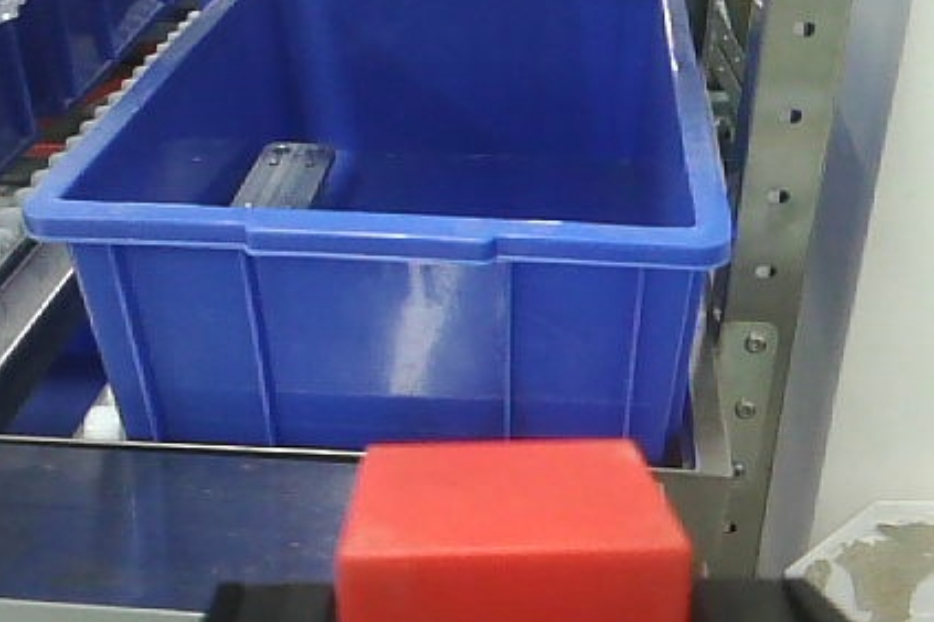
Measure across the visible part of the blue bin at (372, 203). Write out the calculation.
Real size ~ 34.2 cm
Opposite edges: (36, 192), (727, 215)
Size in pixels = sqrt((727 - 36)**2 + (215 - 192)**2) = 691 px
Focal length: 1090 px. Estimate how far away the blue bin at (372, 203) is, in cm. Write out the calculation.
Distance from the camera = focal length * real size / size in pixels = 1090 * 34.2 / 691 = 53.9 cm
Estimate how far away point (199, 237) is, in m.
0.528
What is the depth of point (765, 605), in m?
0.106
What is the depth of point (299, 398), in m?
0.598
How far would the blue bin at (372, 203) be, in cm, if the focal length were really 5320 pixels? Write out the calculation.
Distance from the camera = focal length * real size / size in pixels = 5320 * 34.2 / 691 = 263.3 cm
